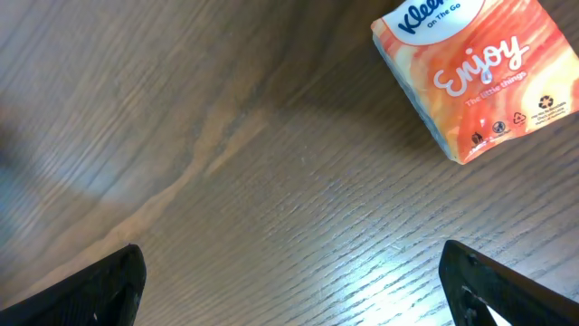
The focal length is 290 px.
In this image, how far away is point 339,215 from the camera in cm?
17.1

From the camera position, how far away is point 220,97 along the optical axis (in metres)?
0.192

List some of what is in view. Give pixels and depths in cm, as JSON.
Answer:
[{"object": "orange Kleenex tissue pack", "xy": [475, 71], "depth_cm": 11.1}]

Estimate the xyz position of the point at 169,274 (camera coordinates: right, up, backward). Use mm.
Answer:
(-90, -87, -224)

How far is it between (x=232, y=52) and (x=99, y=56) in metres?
0.122

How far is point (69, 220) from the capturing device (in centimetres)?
26.2

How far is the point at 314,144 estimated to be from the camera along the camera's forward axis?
6.78 inches

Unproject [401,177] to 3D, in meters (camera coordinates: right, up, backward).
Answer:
(0.061, -0.009, -0.157)

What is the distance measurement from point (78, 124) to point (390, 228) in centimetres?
25.7

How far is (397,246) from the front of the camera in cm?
16.0

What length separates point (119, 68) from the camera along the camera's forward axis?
222mm

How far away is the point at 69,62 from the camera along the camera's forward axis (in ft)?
0.795

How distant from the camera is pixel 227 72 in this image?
0.619ft

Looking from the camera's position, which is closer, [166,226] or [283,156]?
[283,156]

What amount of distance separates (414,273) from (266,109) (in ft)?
0.413

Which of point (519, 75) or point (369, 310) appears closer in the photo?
point (519, 75)

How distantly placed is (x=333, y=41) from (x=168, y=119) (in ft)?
0.411

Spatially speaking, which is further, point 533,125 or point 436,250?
point 436,250
